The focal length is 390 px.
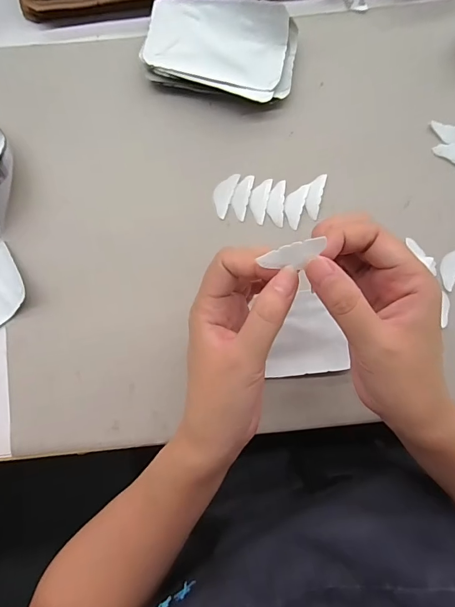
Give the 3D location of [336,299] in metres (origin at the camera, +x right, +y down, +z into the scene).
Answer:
(0.059, -0.002, 0.212)

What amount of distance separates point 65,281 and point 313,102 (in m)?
0.270

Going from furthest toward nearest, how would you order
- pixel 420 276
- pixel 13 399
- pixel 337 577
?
pixel 13 399
pixel 337 577
pixel 420 276

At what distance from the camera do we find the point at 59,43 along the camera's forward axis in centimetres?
35.9

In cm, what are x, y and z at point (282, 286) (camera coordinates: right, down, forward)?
(3.1, -1.0, 22.4)

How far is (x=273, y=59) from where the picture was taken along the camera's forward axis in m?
0.338

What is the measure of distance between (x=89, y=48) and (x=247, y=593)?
17.73 inches

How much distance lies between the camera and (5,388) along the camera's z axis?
338 mm

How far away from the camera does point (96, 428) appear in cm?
33.1

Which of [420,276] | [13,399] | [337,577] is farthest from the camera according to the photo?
[13,399]

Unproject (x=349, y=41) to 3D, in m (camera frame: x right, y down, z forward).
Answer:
(0.110, -0.236, 0.354)

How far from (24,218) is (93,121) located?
107 millimetres

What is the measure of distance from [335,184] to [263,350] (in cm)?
19.8

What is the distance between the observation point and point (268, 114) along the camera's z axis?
0.349 m

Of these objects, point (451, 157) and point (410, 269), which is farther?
point (451, 157)

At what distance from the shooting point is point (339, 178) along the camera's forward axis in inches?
13.66

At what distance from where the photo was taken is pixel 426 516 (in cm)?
27.5

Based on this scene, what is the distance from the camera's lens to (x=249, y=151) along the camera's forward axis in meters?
0.349

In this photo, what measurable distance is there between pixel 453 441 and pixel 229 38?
358 mm

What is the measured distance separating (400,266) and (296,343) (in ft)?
0.431

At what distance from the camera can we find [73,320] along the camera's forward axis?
0.337 m

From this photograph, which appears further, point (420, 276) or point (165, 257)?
point (165, 257)

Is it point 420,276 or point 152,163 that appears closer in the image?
point 420,276
